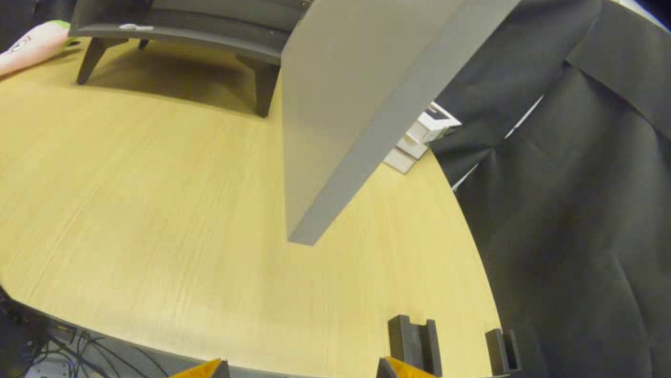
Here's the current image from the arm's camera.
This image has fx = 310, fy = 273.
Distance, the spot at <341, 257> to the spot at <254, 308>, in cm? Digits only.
11.9

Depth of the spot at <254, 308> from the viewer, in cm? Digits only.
22.2

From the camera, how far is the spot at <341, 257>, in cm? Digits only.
31.4

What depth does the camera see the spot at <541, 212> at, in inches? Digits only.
31.5

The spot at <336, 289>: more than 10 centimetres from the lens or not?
yes

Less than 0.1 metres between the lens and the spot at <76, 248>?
no

